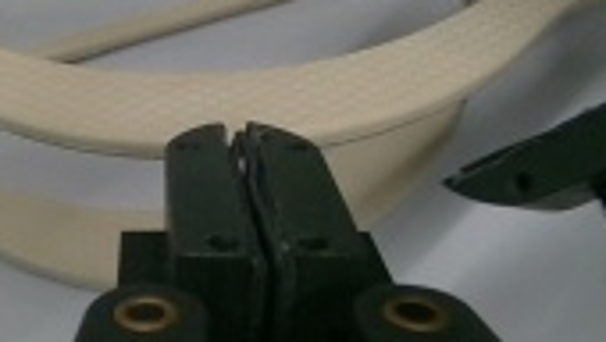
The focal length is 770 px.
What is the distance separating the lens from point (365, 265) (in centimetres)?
7.4

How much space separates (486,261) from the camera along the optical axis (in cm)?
17.4

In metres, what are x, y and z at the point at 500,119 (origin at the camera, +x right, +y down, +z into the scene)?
(0.044, -0.012, 0.189)

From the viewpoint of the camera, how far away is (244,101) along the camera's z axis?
10.9 centimetres

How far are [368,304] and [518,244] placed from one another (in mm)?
114

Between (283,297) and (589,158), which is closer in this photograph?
(283,297)

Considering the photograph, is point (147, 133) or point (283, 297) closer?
point (283, 297)

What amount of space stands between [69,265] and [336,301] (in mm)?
100

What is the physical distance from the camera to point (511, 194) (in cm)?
12.7

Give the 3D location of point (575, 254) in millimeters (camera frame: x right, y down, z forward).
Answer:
(56, 18, 178)

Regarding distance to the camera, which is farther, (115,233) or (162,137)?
(115,233)

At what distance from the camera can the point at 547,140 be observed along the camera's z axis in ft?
0.404

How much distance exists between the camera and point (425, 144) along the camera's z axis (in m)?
0.182

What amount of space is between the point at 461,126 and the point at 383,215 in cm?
3.0

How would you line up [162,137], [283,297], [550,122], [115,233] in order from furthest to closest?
[550,122], [115,233], [162,137], [283,297]

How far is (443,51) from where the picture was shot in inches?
4.73

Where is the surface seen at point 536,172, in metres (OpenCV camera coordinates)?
(0.034, 0.000, 0.124)

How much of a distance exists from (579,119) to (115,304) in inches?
3.20

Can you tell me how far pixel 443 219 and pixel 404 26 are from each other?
50 millimetres

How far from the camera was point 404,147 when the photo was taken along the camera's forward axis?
0.181 metres

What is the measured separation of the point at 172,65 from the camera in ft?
0.602

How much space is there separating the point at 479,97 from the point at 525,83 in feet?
0.039

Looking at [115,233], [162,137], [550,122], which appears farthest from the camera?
[550,122]
